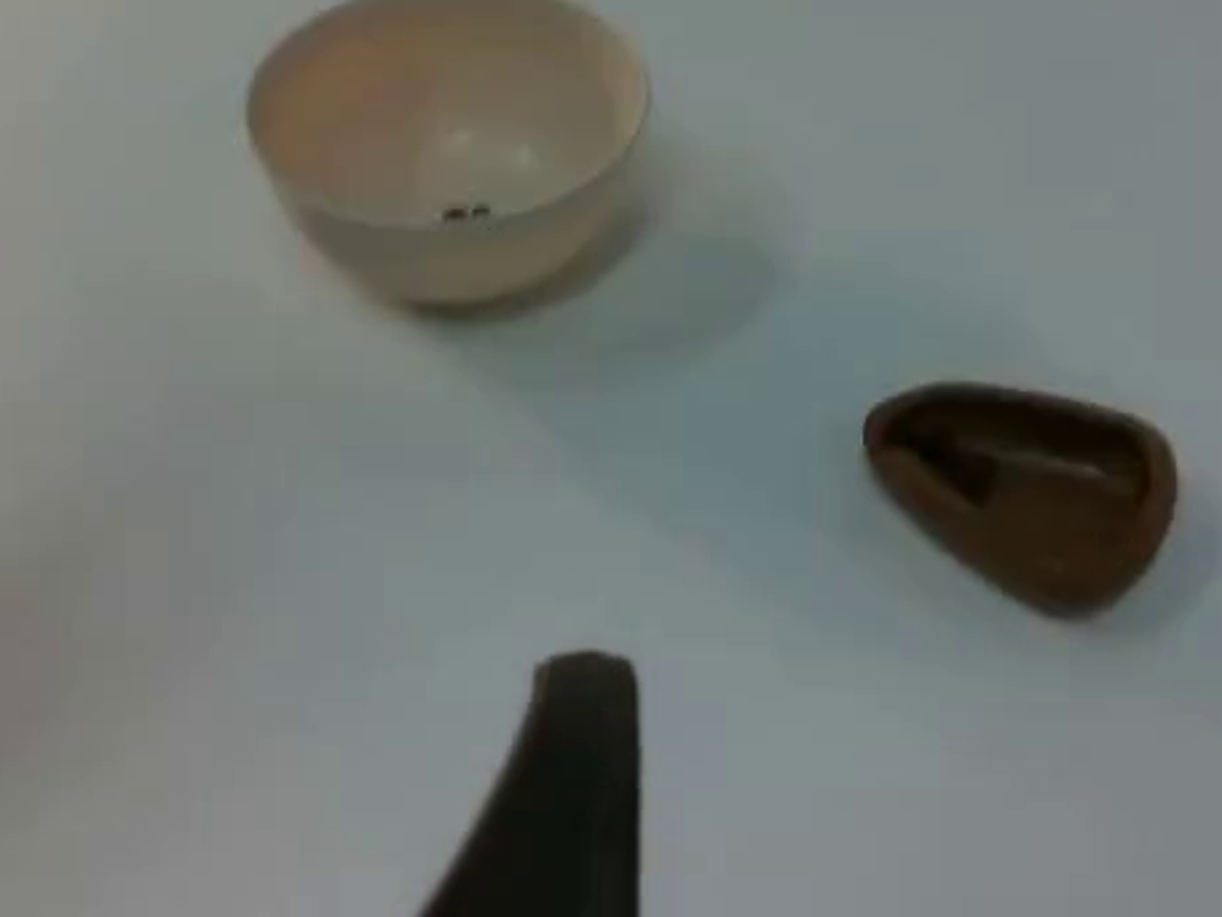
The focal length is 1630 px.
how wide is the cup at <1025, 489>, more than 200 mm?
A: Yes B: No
B
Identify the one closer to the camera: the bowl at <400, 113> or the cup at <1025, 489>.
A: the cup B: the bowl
A
